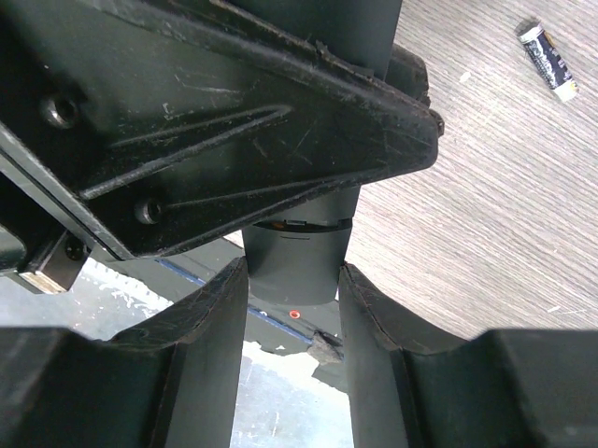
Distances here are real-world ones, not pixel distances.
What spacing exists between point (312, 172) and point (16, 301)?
0.479m

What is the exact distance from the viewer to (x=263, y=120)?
7.7cm

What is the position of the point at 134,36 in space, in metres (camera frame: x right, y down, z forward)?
(-0.030, -0.034, 0.066)

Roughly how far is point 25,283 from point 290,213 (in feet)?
0.248

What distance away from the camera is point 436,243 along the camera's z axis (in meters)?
0.258

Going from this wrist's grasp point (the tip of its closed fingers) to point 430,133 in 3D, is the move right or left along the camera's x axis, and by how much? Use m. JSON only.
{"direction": "right", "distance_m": 0.032}

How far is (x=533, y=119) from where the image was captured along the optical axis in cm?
20.0

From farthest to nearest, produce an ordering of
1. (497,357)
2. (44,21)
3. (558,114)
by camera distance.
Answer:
(558,114) > (44,21) > (497,357)

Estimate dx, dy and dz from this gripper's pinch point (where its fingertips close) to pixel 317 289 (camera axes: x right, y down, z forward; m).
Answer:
(0.010, 0.009, 0.001)

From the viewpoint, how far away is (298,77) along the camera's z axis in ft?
0.232

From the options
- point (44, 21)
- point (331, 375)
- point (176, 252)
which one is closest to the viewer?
point (44, 21)

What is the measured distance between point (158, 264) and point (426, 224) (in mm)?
232

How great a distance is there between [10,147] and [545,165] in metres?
0.246

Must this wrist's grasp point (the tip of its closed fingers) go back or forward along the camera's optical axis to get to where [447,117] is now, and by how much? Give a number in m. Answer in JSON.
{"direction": "forward", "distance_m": 0.060}

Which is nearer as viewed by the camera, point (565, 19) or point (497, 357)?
point (497, 357)

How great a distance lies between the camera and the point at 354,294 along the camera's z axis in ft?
0.347

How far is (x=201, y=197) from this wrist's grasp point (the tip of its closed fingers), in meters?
0.063

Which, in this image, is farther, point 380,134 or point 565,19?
point 565,19

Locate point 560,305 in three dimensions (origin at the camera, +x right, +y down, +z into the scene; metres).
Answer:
(0.189, 0.060, 0.263)

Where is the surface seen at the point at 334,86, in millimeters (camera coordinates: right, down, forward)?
(7, -27, 72)

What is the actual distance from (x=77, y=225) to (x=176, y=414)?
4.9 cm

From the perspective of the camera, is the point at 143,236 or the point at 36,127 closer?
the point at 36,127

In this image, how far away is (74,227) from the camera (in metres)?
0.084

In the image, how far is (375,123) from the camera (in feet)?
0.261

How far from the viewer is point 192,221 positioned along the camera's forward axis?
0.094 meters

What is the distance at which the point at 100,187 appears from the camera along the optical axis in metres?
0.078

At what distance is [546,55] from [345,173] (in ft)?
0.513
